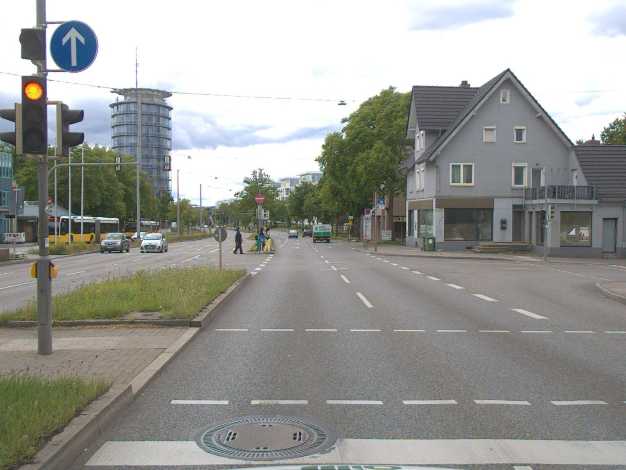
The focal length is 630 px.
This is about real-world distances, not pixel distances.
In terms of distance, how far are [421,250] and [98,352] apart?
37.7m

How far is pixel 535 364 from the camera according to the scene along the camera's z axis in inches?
297

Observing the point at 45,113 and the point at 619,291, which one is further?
the point at 619,291

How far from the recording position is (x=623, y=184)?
40860 millimetres

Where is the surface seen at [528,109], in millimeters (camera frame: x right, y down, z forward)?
(14996, -8360, 43814)

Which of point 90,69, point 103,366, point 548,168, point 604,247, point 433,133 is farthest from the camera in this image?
point 433,133

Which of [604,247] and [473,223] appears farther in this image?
[473,223]

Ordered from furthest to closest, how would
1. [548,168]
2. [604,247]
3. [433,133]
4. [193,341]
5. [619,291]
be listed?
[433,133], [548,168], [604,247], [619,291], [193,341]

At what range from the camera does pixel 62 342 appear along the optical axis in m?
8.51

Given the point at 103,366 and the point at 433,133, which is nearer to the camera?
the point at 103,366

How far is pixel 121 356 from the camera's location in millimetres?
7577

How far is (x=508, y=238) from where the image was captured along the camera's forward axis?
4394 cm

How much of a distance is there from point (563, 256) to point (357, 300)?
29585 millimetres

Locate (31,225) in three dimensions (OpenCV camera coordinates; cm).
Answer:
(-3244, -105, 7308)

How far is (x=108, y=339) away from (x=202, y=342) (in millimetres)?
1258

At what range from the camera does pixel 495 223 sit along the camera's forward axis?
43931 millimetres

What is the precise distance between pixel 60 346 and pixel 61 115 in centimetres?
278

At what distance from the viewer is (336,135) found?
201 feet

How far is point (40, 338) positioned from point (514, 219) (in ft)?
131

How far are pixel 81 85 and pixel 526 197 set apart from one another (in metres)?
40.3

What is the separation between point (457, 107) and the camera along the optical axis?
47.7m

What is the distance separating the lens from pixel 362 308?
1272 centimetres

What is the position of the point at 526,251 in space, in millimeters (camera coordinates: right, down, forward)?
(14308, 1043, 42184)
